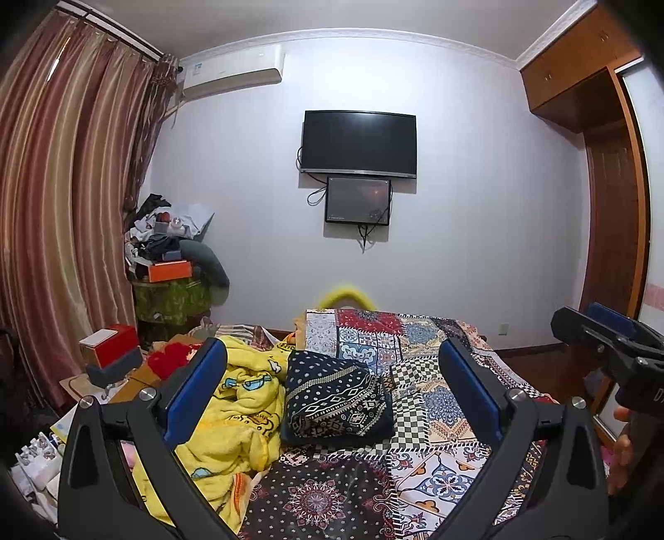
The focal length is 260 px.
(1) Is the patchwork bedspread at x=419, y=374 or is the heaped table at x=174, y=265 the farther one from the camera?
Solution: the heaped table
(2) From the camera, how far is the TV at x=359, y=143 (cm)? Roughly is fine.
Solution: 143 cm
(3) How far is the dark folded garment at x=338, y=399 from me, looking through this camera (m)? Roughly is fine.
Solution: 0.45 m
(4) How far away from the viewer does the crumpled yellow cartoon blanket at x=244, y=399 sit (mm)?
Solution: 479 mm
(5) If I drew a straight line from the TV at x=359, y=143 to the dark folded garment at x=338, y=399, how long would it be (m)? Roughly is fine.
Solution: 1.43 m
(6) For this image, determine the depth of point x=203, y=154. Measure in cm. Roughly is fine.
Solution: 158 cm
